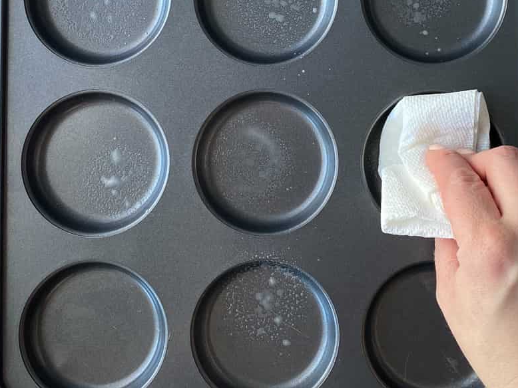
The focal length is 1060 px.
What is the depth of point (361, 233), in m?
0.54
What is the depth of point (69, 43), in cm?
55.3
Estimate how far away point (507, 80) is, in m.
0.54
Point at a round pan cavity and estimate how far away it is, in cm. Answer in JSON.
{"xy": [265, 335], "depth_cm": 54.7}
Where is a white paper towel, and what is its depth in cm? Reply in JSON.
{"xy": [409, 156], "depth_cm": 52.1}
